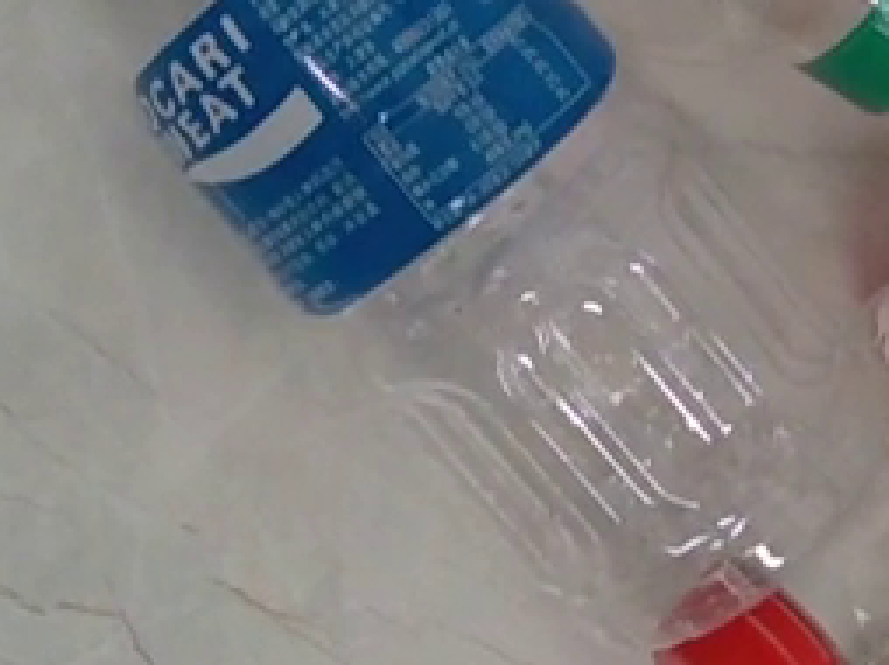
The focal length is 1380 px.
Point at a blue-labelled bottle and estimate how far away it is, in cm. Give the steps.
Position in the image: (383, 82)
Opposite edges: (288, 293), (590, 22)
Size in pixels = sqrt((590 - 288)**2 + (293 - 22)**2) = 406 px
Actual size ~ 6.0 cm
Distance from the camera = focal length * actual size / size in pixels = 1380 * 6.0 / 406 = 20.4 cm
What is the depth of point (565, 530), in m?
0.20
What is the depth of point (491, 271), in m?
0.20
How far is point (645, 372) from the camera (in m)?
0.20
